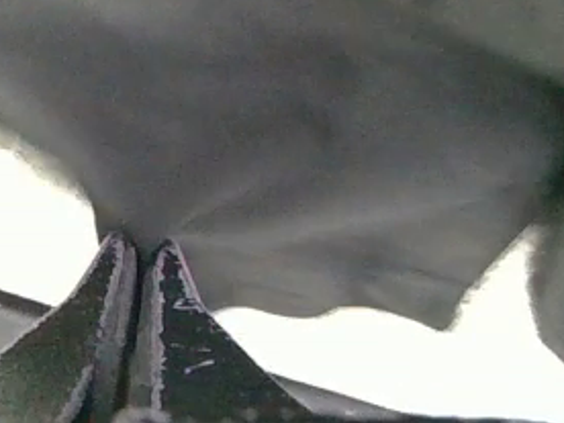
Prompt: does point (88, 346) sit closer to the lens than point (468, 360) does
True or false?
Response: true

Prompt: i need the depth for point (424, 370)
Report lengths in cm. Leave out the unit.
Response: 25.3

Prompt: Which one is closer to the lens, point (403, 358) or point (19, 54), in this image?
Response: point (19, 54)

